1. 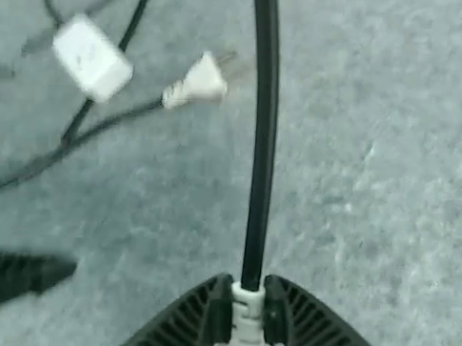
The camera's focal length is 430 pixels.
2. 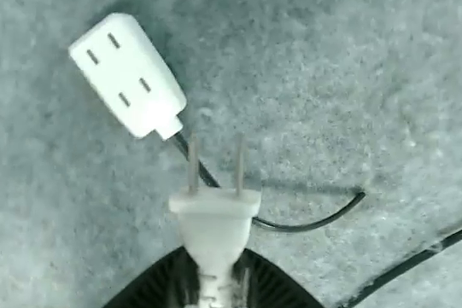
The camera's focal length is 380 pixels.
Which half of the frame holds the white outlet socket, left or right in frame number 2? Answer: Left.
